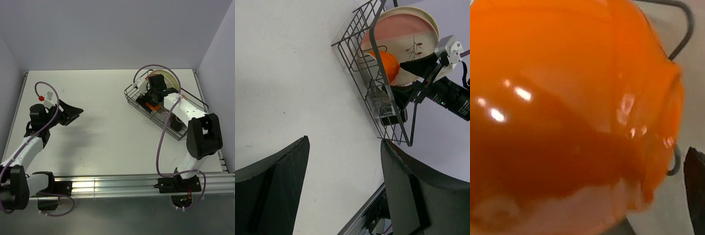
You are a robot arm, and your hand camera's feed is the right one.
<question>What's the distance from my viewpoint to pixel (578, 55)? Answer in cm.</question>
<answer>Roughly 11.7 centimetres.</answer>
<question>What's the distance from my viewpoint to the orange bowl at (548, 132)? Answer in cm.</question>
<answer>Roughly 11.3 centimetres.</answer>
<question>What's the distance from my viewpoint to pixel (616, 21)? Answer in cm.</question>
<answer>Roughly 12.7 centimetres.</answer>
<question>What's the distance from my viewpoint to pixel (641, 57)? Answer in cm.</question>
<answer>Roughly 12.8 centimetres.</answer>
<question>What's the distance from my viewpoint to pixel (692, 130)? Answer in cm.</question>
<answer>Roughly 18.0 centimetres.</answer>
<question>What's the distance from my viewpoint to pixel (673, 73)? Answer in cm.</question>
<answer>Roughly 13.7 centimetres.</answer>
